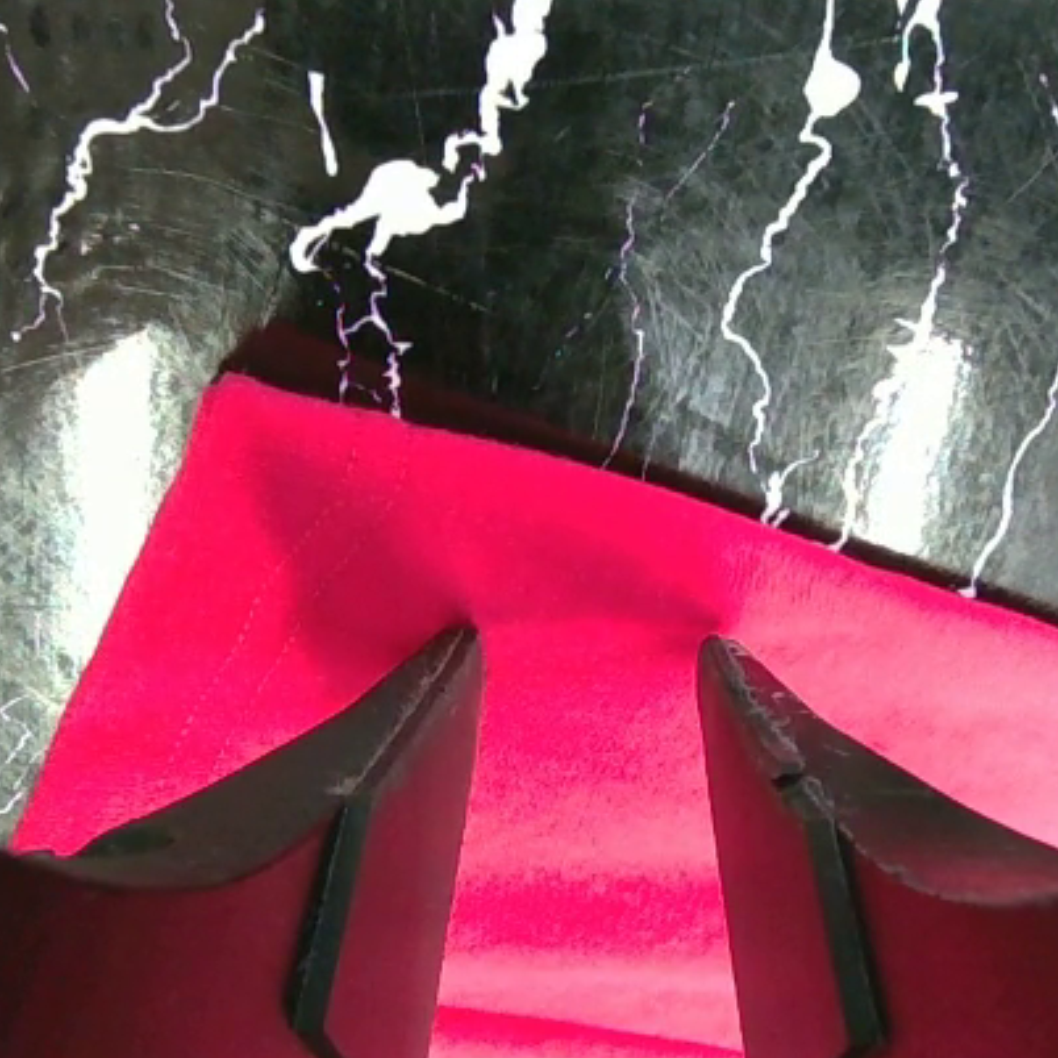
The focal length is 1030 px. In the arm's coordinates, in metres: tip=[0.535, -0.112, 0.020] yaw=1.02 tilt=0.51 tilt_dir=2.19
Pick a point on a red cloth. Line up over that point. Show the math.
Red cloth: pixel (325, 532)
Going straight down, the gripper lands at: (578, 645)
Gap right in the image: about -0.035 m
Gap up in the image: about 0.021 m
Image right, in the arm's axes = (cos(yaw), sin(yaw)) = (cos(1.02), sin(1.02)) = (0.523, 0.852)
Image up, in the arm's axes = (-sin(yaw), cos(yaw)) = (-0.852, 0.523)
Move = gap right * image right + gap up * image up = -0.035 * (0.523, 0.852) + 0.021 * (-0.852, 0.523) = (-0.036, -0.019) m
Target = tip + move = (0.535, -0.112) + (-0.036, -0.019) = (0.499, -0.131) m
Length of the move = sqrt((-0.036)^2 + (-0.019)^2) = 0.041 m
Lined up before the move (within 0.02 m)? 0.041 >= 0.02, so no
